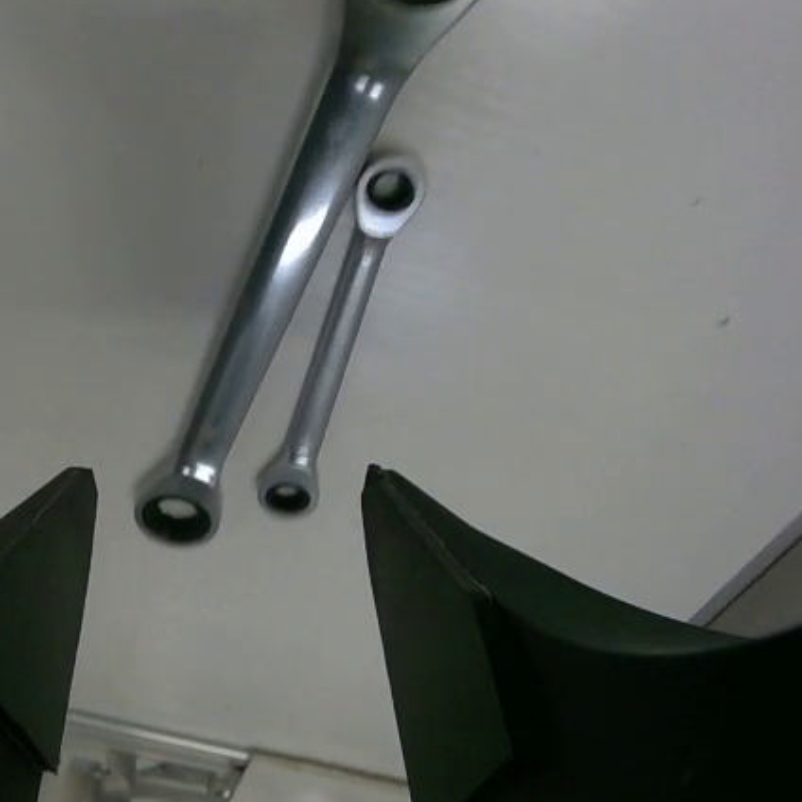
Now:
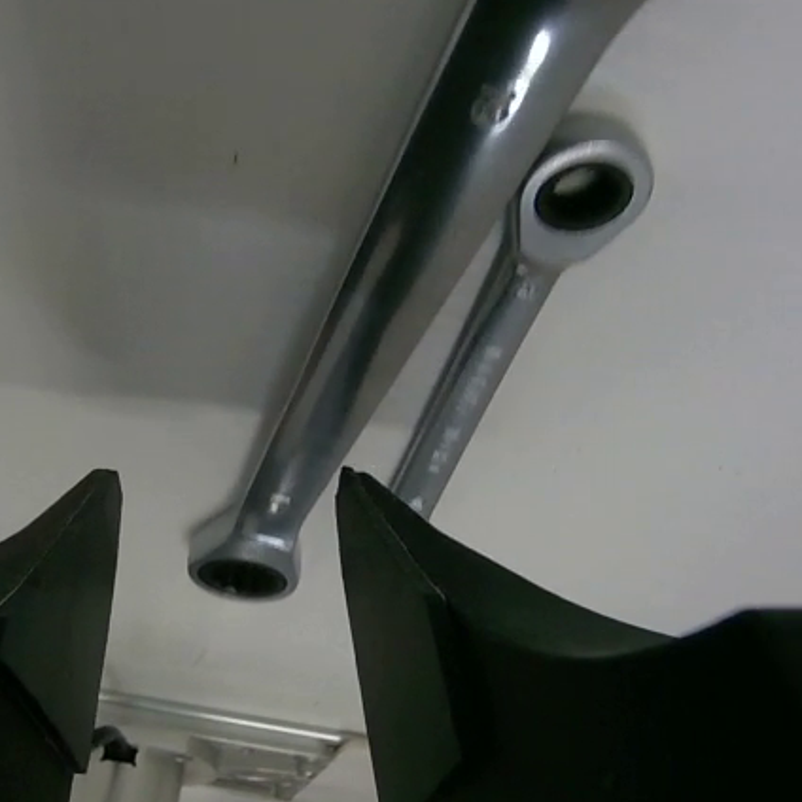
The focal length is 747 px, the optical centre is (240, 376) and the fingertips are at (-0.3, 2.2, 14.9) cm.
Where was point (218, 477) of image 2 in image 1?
[167, 420]
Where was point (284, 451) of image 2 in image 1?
[216, 385]
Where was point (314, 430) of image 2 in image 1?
[237, 365]
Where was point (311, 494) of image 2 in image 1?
[232, 425]
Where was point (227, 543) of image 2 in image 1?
[167, 479]
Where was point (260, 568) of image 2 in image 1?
[191, 508]
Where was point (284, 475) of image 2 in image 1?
[214, 407]
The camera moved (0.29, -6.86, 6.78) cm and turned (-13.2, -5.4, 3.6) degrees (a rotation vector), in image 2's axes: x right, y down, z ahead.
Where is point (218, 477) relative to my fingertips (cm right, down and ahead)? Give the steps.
Match in image 1: (167, 420)
Lens distortion: small
With the camera's turn undone = (167, 420) rotated by (13.2, 5.4, -3.6) degrees = (235, 249)
Parallax in y = 249 - 477 = -228 px
Pixels from centre = 249 - 376 = -127 px
Depth = (focal length * move down - pixels from centre * move ahead) / parallax = (747 * (-6.86) - (-127) * 6.78) / (-228) = (-5124.42 - (-861.06)) / (-228) = -4263.36 / (-228) = 18.7 cm
Right of the camera = (x - centre x) * depth / focal length = (218 - 240) * 18.7 / 747 = -0.6 cm
Down from the camera = (y - centre y) * depth / focal length = (477 - 376) * 18.7 / 747 = 2.5 cm
From the fingertips = (right, down, depth) - fingertips = (-0.6, 2.5, 18.7) - (-0.3, 2.2, 14.9) = (-0.3, 0.3, 3.8) cm
Between the fingers? no
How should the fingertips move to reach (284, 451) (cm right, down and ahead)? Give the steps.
Match in image 1: (216, 385)
Lens distortion: small
With the camera's turn undone = (216, 385) rotated by (13.2, 5.4, -3.6) degrees = (282, 209)
Parallax in y = 209 - 451 = -242 px
Pixels from centre = 209 - 376 = -167 px
Depth = (focal length * move down - pixels from centre * move ahead) / parallax = (747 * (-6.86) - (-167) * 6.78) / (-242) = (-5124.42 - (-1132.26)) / (-242) = -3992.16 / (-242) = 16.5 cm
Right of the camera = (x - centre x) * depth / focal length = (284 - 240) * 16.5 / 747 = 1.0 cm
Down from the camera = (y - centre y) * depth / focal length = (451 - 376) * 16.5 / 747 = 1.7 cm
From the fingertips = (right, down, depth) - fingertips = (1.0, 1.7, 16.5) - (-0.3, 2.2, 14.9) = (1.3, -0.5, 1.6) cm
Between the fingers? maybe
